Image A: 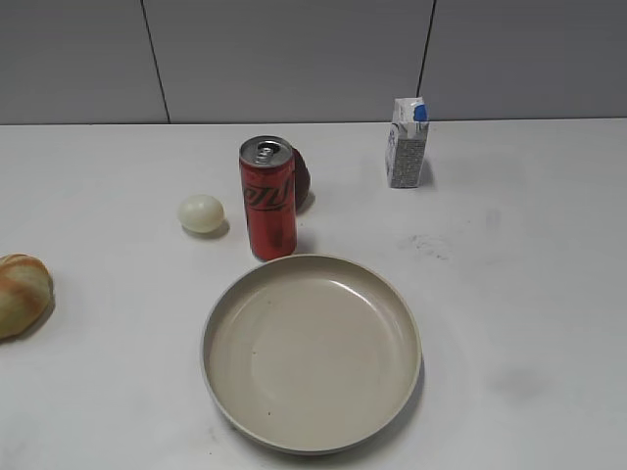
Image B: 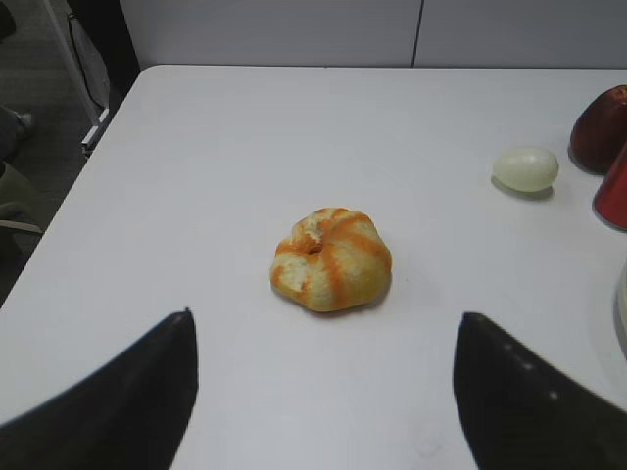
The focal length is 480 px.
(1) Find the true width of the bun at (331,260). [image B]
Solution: 10.3 centimeters
